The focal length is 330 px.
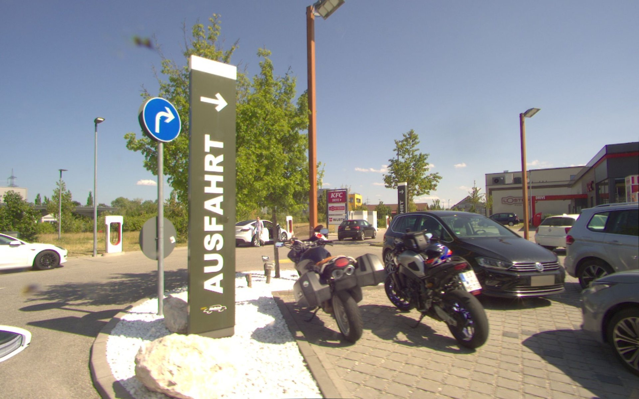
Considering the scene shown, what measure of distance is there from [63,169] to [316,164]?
2493cm

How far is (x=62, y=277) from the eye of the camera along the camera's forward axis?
8783 mm

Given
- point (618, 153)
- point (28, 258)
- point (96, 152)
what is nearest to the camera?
point (28, 258)

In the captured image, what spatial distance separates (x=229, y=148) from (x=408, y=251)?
104 inches

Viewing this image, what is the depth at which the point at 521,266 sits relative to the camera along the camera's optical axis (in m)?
5.10

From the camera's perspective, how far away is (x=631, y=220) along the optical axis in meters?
6.59

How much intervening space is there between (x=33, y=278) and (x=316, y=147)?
839 centimetres

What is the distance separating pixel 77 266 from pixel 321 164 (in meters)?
9.68

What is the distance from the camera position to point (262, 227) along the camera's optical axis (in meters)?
19.6

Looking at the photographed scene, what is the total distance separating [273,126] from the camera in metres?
5.95

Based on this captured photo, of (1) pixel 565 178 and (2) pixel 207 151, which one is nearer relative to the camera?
(2) pixel 207 151

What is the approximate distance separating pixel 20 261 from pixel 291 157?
1048cm

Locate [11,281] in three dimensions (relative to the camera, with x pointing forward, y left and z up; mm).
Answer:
(8482, 8014, -1890)

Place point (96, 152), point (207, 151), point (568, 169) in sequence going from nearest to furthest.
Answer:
point (207, 151)
point (96, 152)
point (568, 169)

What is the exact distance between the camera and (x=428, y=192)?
1888 centimetres

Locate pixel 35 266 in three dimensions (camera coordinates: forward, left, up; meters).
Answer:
(11.93, 10.38, -2.13)

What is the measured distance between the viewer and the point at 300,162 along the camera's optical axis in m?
7.18

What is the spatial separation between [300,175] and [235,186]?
11.3ft

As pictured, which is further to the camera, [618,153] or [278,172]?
[618,153]

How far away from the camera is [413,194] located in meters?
18.3

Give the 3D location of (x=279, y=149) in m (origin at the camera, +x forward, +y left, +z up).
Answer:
(5.91, 0.73, 0.97)

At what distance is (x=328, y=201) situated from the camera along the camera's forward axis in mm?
33092

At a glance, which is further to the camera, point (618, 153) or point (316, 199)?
point (618, 153)
